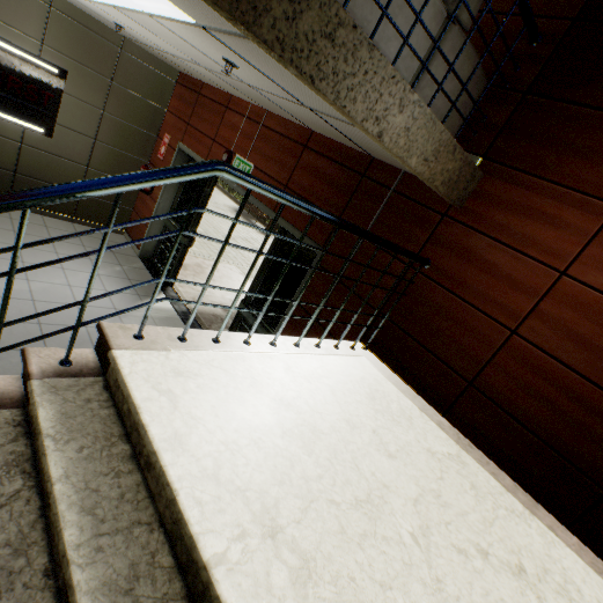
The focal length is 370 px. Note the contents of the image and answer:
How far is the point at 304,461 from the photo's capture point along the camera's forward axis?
1.71 metres

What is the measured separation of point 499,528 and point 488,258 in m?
1.87

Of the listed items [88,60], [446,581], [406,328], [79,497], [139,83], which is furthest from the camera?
[139,83]

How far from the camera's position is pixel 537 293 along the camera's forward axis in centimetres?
272

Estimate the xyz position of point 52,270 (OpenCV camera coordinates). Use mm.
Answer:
(-3630, -445, 5275)

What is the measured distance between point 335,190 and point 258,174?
4.56 ft

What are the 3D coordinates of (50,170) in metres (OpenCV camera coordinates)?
(-4.39, -2.26, 6.41)

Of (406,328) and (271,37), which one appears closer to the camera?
(271,37)

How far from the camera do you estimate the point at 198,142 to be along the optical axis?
20.1 feet

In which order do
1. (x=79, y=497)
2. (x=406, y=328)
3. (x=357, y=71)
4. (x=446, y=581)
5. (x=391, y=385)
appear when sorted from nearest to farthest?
(x=79, y=497)
(x=446, y=581)
(x=357, y=71)
(x=391, y=385)
(x=406, y=328)

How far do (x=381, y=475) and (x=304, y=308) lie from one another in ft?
7.93

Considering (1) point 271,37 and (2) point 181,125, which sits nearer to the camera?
(1) point 271,37

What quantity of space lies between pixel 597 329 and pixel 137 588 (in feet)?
9.44

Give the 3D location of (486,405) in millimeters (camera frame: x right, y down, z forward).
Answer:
(1396, 796, 2823)

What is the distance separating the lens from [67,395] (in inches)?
61.9

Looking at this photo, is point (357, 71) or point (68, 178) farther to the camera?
point (68, 178)

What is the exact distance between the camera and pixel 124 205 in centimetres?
747

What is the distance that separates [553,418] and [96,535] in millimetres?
2762

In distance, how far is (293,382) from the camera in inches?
90.6

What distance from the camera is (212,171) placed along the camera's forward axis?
64.2 inches

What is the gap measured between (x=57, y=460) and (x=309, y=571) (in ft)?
3.26

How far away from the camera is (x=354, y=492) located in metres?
1.69

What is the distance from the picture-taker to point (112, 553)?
44.2 inches
